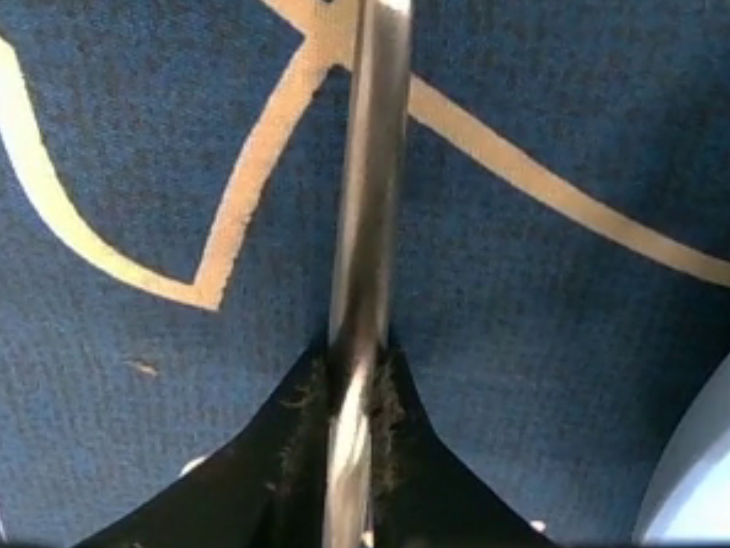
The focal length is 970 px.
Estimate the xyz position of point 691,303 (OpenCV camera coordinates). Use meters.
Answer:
(0.046, 0.004, 0.134)

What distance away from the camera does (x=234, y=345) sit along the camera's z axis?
0.143 meters

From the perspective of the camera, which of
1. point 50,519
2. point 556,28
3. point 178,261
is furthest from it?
point 50,519

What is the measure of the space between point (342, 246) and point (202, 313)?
27mm

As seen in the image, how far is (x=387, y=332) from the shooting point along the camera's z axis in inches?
5.33

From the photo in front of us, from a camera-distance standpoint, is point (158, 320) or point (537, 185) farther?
point (158, 320)

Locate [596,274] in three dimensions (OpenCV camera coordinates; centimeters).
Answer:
(3.1, 0.0, 13.0)

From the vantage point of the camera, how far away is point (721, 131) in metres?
0.111

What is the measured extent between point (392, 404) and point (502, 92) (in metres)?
0.040

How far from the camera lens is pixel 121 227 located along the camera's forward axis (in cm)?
12.5

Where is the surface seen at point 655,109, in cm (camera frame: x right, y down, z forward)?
(3.3, -1.9, 10.9)

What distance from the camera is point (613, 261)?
0.128 meters

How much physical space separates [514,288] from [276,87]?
0.148ft

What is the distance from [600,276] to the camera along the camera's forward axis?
13.0 cm

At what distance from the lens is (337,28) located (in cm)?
10.2

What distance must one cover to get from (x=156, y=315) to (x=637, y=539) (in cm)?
7.4

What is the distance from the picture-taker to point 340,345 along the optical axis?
0.133 m

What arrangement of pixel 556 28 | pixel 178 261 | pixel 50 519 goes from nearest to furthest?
1. pixel 556 28
2. pixel 178 261
3. pixel 50 519

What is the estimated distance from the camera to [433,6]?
3.93 inches

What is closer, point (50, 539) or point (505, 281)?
point (505, 281)

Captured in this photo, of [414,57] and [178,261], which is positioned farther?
[178,261]

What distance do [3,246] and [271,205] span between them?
37mm
